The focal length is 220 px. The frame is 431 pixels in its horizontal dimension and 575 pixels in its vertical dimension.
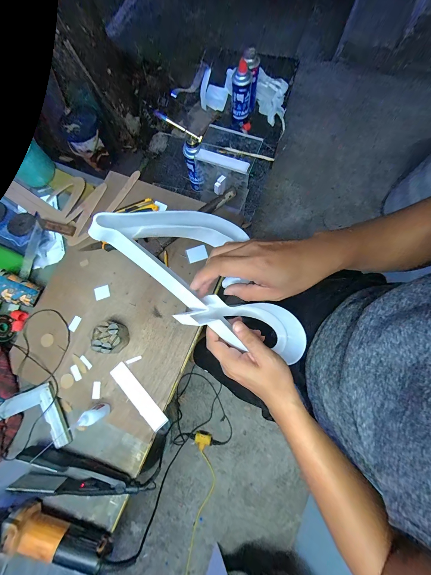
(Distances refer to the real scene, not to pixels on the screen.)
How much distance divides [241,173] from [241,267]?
1.499ft

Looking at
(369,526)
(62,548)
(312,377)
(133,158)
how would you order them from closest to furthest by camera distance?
(369,526)
(312,377)
(62,548)
(133,158)

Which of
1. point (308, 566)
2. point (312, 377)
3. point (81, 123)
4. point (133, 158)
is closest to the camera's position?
point (312, 377)

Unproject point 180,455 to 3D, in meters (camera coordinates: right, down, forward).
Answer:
(-0.182, 0.866, 1.107)

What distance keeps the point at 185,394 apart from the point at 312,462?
1.030 meters

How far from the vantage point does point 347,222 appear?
1427 millimetres

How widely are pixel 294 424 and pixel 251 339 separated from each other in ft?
0.404

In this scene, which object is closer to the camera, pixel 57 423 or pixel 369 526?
pixel 369 526

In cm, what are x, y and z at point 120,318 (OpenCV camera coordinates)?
(-24.0, 8.0, 55.3)

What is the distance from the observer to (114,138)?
131.0cm

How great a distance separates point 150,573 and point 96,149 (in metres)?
2.167

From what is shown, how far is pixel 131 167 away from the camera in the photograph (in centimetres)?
141.9

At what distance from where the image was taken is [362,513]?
0.256 metres

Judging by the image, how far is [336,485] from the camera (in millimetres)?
271

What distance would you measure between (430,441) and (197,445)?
1184 millimetres

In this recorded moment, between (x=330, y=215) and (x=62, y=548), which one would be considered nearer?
(x=62, y=548)

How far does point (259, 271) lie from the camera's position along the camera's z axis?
23.9 centimetres

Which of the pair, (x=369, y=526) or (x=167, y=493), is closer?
(x=369, y=526)

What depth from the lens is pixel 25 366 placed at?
1.766 ft

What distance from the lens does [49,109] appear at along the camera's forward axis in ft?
3.883

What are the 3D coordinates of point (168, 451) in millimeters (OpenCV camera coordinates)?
(-255, 880, 1151)

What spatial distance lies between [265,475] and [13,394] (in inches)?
46.34

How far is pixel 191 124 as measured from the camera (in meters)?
0.855
